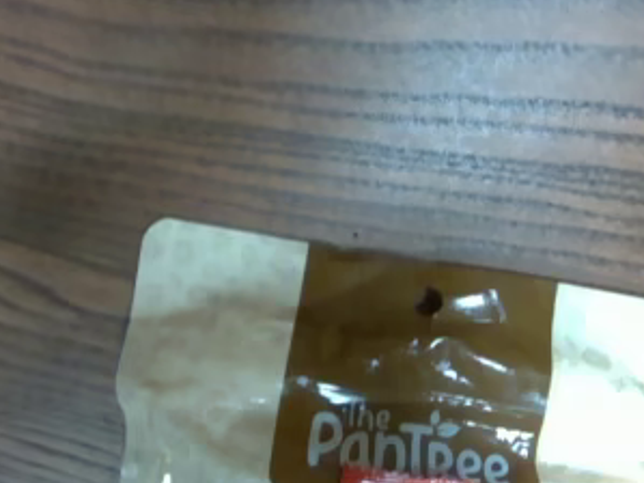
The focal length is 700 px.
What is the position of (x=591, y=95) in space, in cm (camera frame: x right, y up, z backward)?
(7.2, 3.9, -18.5)

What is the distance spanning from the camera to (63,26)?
0.179m

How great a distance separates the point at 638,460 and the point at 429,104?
0.369 feet

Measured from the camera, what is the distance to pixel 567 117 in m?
0.186

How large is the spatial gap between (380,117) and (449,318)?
0.185 feet

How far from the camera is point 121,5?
179 millimetres

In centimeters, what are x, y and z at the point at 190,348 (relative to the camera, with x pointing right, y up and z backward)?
(-3.6, -2.9, -19.4)

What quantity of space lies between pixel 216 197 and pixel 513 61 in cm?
8.7

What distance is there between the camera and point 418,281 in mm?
189

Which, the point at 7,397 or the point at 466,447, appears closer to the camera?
the point at 466,447

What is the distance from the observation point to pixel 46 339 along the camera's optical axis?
195 mm

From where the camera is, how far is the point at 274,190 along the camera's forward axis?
189mm

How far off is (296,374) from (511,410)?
0.058 metres

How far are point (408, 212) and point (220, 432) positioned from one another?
76mm

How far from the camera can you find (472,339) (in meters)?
0.185

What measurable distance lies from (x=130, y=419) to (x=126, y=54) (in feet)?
0.319

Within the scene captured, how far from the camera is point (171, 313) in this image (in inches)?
7.64

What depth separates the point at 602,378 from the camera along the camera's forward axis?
0.619ft

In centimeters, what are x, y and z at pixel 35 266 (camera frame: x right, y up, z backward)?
(-7.7, -0.7, -19.1)
